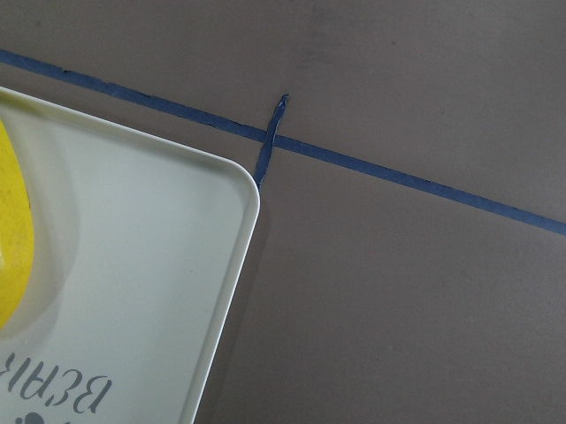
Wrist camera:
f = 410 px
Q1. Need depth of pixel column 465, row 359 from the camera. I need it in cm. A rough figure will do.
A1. 34 cm

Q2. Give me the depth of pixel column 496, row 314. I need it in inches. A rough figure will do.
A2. 14 in

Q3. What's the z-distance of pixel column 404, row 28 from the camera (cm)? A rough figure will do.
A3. 35 cm

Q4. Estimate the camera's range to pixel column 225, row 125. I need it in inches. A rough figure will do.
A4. 13 in

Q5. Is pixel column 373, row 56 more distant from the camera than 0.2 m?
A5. yep

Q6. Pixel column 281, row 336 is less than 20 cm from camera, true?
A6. nope

